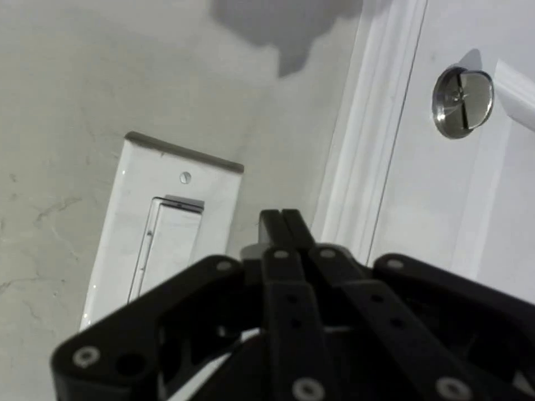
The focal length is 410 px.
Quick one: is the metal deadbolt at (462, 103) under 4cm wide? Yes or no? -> No
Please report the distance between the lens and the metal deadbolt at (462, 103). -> 0.362m
